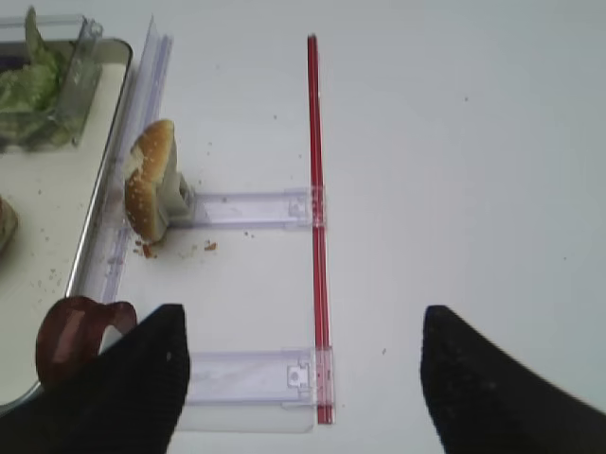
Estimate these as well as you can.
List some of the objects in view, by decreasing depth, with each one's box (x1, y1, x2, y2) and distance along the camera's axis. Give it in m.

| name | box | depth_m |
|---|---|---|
| clear plastic container | [0, 15, 102, 148] | 0.426 |
| white tray | [0, 40, 132, 410] | 0.414 |
| bread bun | [0, 197, 18, 253] | 0.387 |
| red strip | [308, 35, 333, 425] | 0.353 |
| bread bun | [124, 119, 193, 244] | 0.328 |
| dark red round object | [35, 296, 137, 389] | 0.282 |

